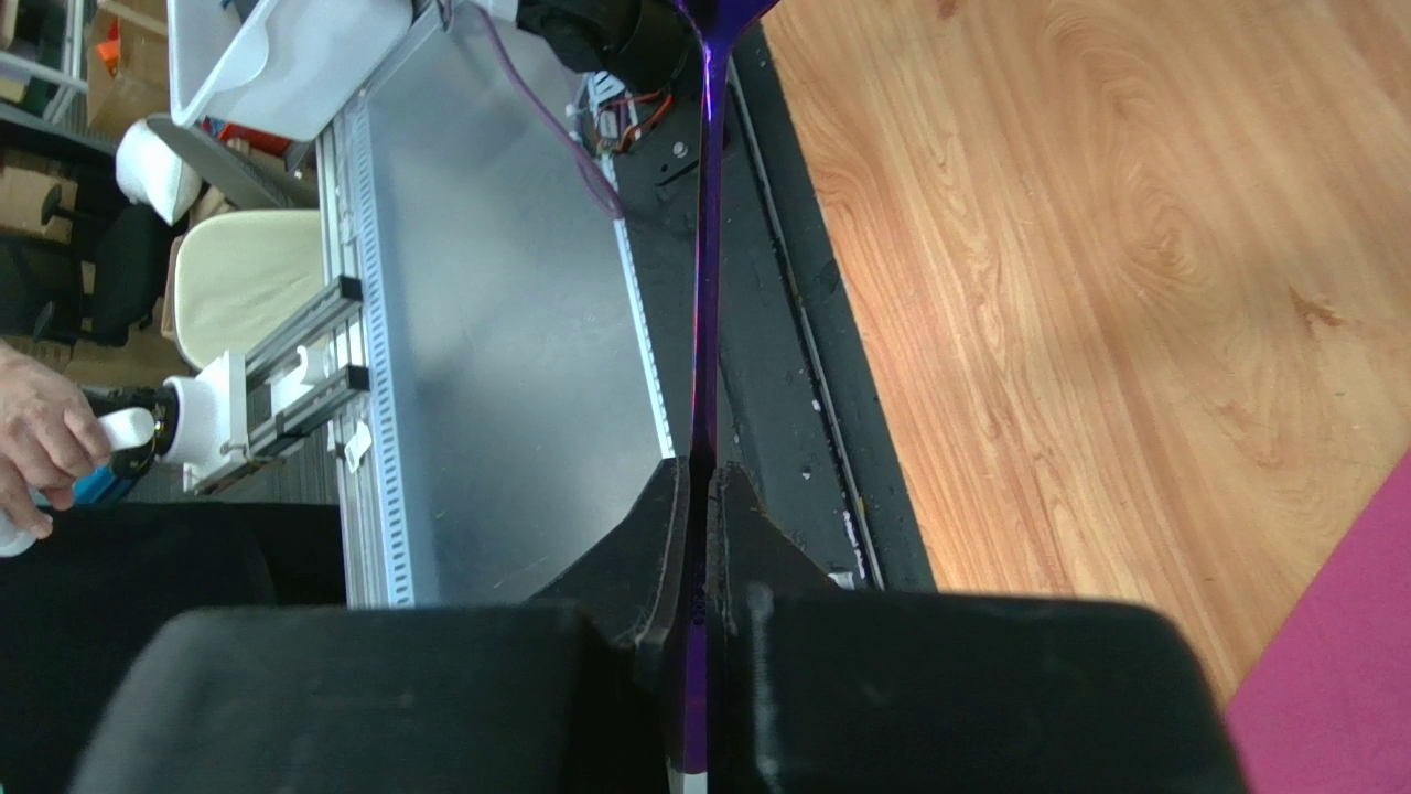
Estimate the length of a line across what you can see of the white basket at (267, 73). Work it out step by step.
Actual span ≈ 23.3 cm
Edge pixels: (170, 70), (373, 70)
Span in pixels = 373 − 170 = 203 px
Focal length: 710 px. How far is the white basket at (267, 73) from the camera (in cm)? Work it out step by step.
Distance from the camera = focal length × actual span / span in pixels = 710 × 23.3 / 203 = 81.5 cm
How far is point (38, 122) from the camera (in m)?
3.087
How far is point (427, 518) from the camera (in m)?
0.693
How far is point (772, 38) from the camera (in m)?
0.511
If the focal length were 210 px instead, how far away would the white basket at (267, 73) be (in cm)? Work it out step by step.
Distance from the camera = focal length × actual span / span in pixels = 210 × 23.3 / 203 = 24.1 cm
